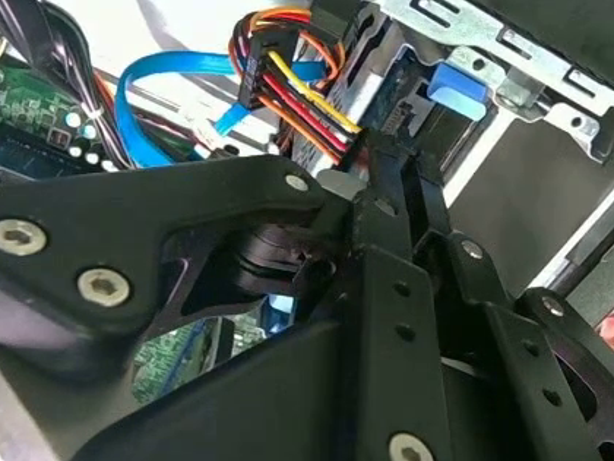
Is the surface at (124, 392) or is the surface at (458, 363) the farther one from the camera?
A. the surface at (124, 392)
B. the surface at (458, 363)
B
From the camera, how far is the surface at (326, 316)?
A. 0.150 m
B. 0.093 m
B
For this image, determine the depth of the surface at (531, 400).
A. 0.079 m
B. 0.043 m
C. 0.024 m
D. 0.013 m
A
If you measured straight from the surface at (92, 103) to the surface at (326, 316) with a ruler, what would you get?
A. 0.091 m
B. 0.901 m
C. 0.195 m
D. 0.419 m
C
please estimate depth for the surface at (92, 103)
A. 0.136 m
B. 0.461 m
C. 0.250 m
C
What's the distance from my viewpoint to the surface at (132, 338)?
A. 0.122 m
B. 0.213 m
C. 0.070 m
C
